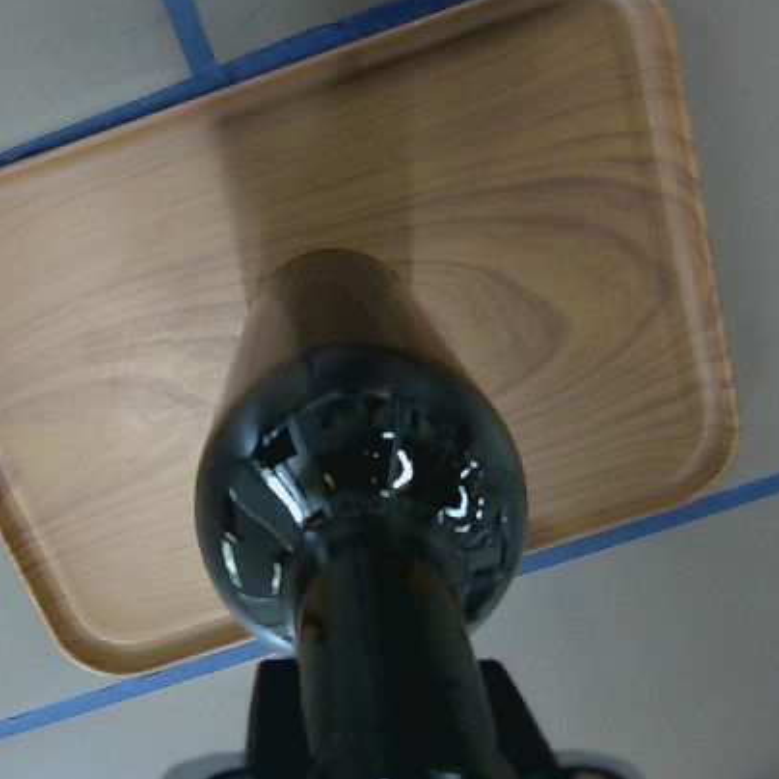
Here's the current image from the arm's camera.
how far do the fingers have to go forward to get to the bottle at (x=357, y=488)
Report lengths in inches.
0.7 in.
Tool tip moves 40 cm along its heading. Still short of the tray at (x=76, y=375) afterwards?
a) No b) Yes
a)
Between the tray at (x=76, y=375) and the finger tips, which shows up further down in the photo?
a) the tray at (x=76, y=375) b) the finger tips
b)
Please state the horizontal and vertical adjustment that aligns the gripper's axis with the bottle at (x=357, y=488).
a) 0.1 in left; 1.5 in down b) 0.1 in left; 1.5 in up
b)
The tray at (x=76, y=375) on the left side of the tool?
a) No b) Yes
b)
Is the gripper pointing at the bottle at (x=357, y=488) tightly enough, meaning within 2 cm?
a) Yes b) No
b)
